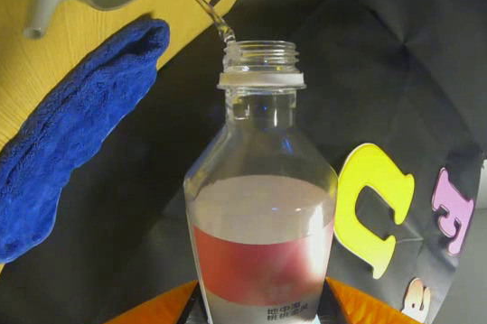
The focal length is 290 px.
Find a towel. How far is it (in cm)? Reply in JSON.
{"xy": [82, 101], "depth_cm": 24.3}
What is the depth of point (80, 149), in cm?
28.7
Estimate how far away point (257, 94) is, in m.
0.090
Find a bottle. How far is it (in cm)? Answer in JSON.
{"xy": [259, 180], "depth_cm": 8.9}
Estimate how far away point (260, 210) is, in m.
0.085
